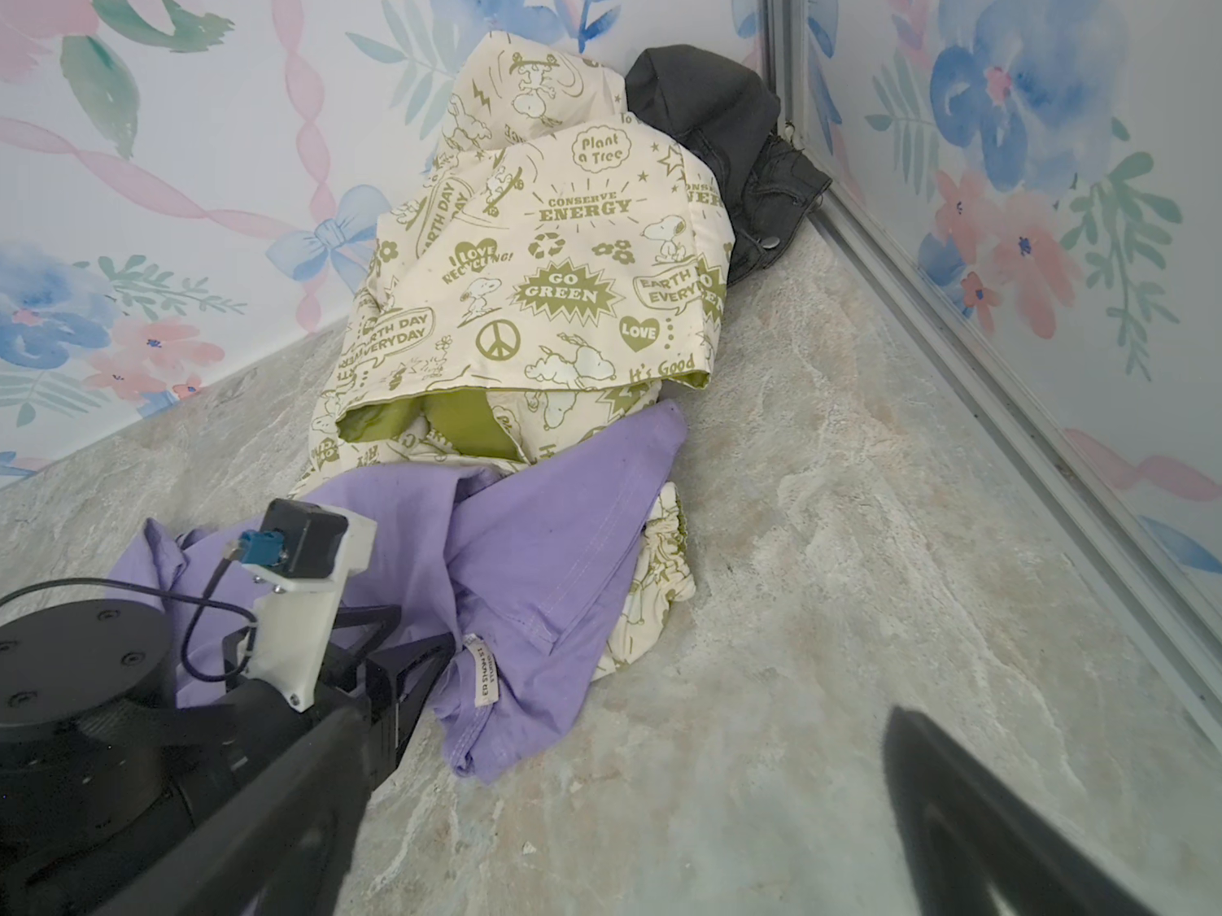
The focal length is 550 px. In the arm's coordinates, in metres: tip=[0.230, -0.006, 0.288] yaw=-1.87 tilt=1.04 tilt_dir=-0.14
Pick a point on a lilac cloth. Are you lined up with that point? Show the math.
Lilac cloth: at (502, 561)
Going straight down, the gripper lands at: (748, 775)
Error right in the image ≈ -0.141 m
Error up in the image ≈ 0.115 m
Image right, in the arm's axes = (cos(yaw), sin(yaw)) = (cos(-1.87), sin(-1.87)) = (-0.295, -0.956)
Image up, in the arm's axes = (-sin(yaw), cos(yaw)) = (0.956, -0.295)
Move = error right × image right + error up × image up = -0.141 × (-0.295, -0.956) + 0.115 × (0.956, -0.295) = (0.152, 0.101) m
New position = tip + move = (0.230, -0.006) + (0.152, 0.101) = (0.382, 0.095) m
Distance to move = √(0.152² + 0.101²) = 0.182 m
Lined up (within 0.02 m)? 0.182 ≥ 0.02, so no
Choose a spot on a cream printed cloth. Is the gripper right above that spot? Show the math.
Cream printed cloth: at (546, 287)
Going straight down, the gripper lands at: (748, 775)
Error right in the image ≈ -0.101 m
Error up in the image ≈ 0.287 m
Image right, in the arm's axes = (cos(yaw), sin(yaw)) = (cos(-1.87), sin(-1.87)) = (-0.295, -0.956)
Image up, in the arm's axes = (-sin(yaw), cos(yaw)) = (0.956, -0.295)
Move = error right × image right + error up × image up = -0.101 × (-0.295, -0.956) + 0.287 × (0.956, -0.295) = (0.304, 0.012) m
New position = tip + move = (0.230, -0.006) + (0.304, 0.012) = (0.534, 0.006) m
Distance to move = √(0.304² + 0.012²) = 0.304 m
Lined up (within 0.02 m)? 0.304 ≥ 0.02, so no
